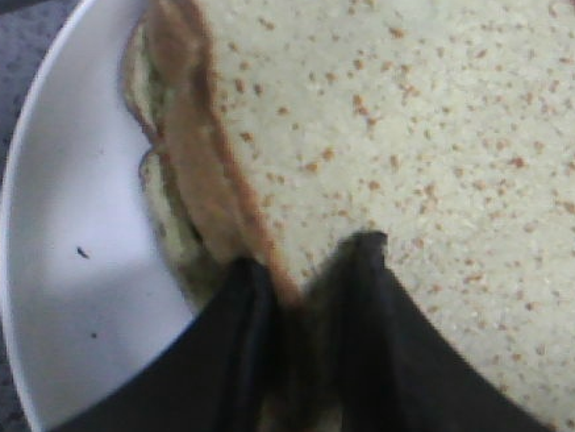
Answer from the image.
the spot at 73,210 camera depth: 139 mm.
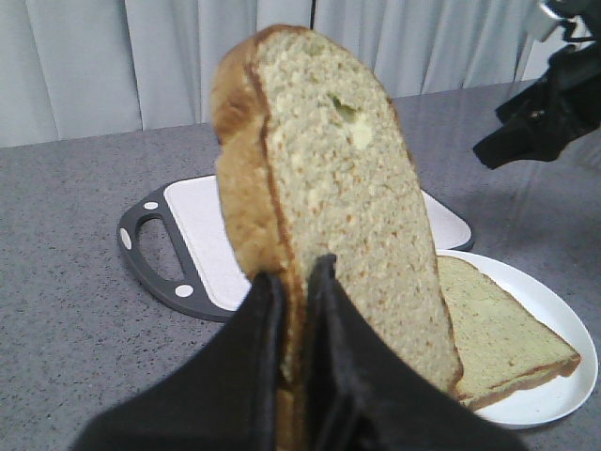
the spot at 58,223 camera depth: 492 mm.
